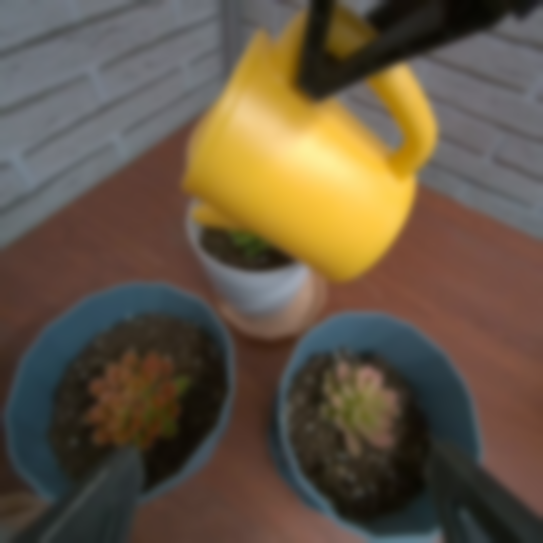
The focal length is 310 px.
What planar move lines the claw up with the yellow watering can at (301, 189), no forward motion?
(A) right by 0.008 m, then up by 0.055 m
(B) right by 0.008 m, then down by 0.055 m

A

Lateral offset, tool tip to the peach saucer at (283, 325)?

left by 0.004 m

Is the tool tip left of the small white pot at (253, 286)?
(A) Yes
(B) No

B

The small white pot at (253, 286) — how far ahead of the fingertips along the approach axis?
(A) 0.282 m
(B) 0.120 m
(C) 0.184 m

C

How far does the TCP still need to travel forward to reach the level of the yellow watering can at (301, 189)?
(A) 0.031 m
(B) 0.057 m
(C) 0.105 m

C

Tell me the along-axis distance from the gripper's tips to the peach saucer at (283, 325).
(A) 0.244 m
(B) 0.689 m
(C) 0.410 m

A

